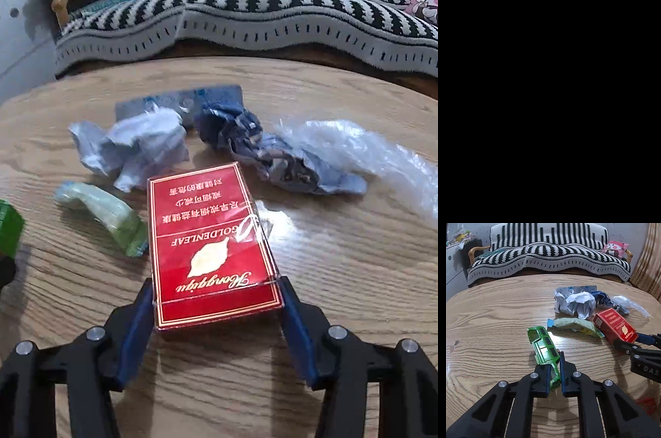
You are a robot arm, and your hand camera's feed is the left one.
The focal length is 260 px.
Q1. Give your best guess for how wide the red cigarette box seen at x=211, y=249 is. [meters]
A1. About 0.054 meters across.

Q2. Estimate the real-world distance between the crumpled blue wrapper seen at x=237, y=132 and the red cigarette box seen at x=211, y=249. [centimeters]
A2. Around 7.9 centimeters.

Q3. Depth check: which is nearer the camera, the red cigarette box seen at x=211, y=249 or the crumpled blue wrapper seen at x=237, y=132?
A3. The red cigarette box, by the look of it.

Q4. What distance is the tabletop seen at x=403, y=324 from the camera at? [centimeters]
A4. Its depth is about 10.7 centimeters.

